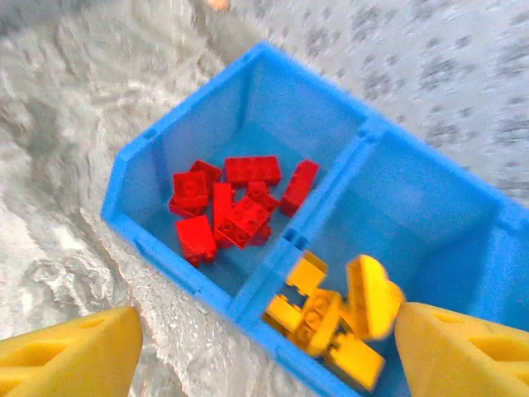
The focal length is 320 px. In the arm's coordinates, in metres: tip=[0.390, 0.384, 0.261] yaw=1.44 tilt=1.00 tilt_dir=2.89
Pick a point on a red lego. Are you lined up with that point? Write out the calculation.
Red lego: pixel (195, 236)
Where the gripper would land if lowered straight down: (220, 370)
Error right in the image ≈ -0.032 m
Error up in the image ≈ 0.114 m
Image right, in the arm's axes = (cos(yaw), sin(yaw)) = (cos(1.44), sin(1.44)) = (0.130, 0.991)
Image up, in the arm's axes = (-sin(yaw), cos(yaw)) = (-0.991, 0.130)
Move = error right × image right + error up × image up = -0.032 × (0.130, 0.991) + 0.114 × (-0.991, 0.130) = (-0.117, -0.017) m
Goal = tip + move = (0.390, 0.384) + (-0.117, -0.017) = (0.273, 0.367) m
Length of the move = √((-0.117)² + (-0.017)²) = 0.118 m
Lined up (within 0.02 m)? 0.118 ≥ 0.02, so no
